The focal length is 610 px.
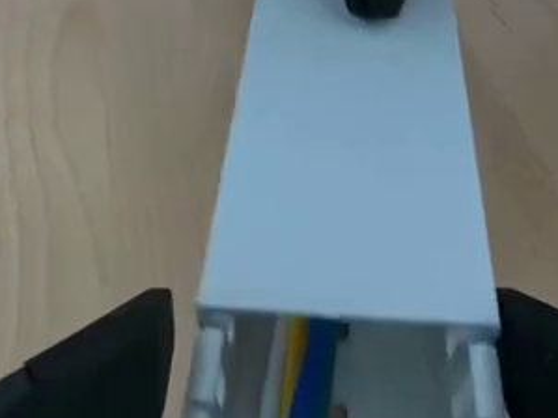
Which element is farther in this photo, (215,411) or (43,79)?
(43,79)

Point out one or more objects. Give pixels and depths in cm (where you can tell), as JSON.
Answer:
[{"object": "smooth white lid", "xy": [355, 168], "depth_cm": 11.1}, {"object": "cables", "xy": [308, 413]}]

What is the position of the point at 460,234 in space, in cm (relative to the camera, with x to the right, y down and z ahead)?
(3.1, 0.4, 10.2)

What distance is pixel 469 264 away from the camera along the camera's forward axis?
9.8 centimetres

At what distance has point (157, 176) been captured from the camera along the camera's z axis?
18.7 cm

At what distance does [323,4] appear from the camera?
0.462 feet

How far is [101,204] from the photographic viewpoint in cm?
18.1

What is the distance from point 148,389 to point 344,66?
0.076 metres

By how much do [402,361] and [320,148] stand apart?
0.061 m

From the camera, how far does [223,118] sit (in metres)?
0.201

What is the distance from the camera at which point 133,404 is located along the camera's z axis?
0.085 metres

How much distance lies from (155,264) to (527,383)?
0.343ft

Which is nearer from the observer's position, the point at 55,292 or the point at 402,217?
the point at 402,217

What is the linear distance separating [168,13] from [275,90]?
13.4 cm

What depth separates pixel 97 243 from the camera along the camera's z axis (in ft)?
0.565

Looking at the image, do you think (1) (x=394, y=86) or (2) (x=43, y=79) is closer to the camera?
(1) (x=394, y=86)

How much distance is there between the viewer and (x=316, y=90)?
124 millimetres

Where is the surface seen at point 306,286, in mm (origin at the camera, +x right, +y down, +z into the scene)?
(4, 12, 96)
